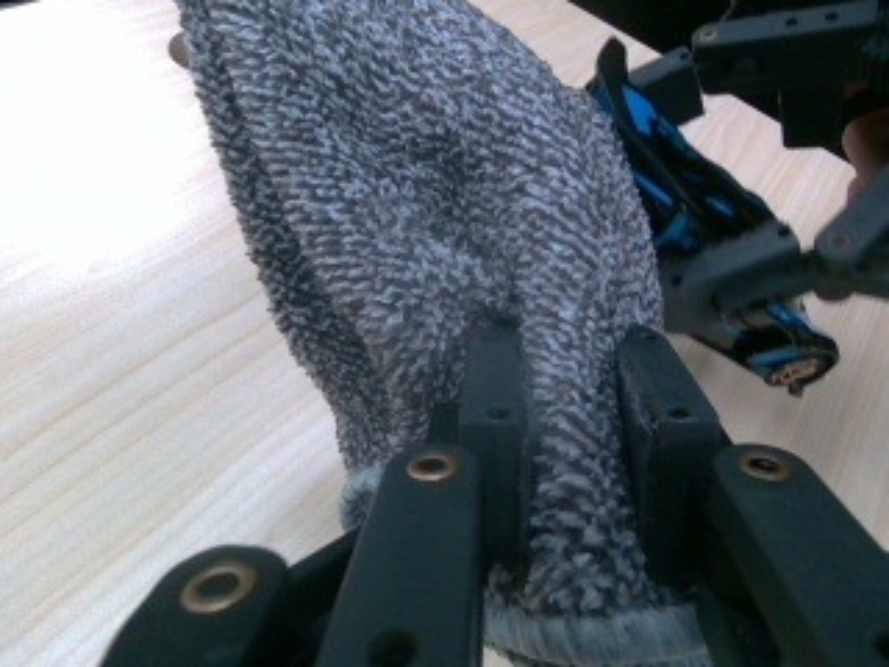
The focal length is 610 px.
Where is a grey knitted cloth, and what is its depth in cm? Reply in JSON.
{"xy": [429, 179], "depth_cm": 11.1}
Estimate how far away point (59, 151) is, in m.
0.269
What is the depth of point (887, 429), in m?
0.287
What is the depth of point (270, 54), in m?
0.100
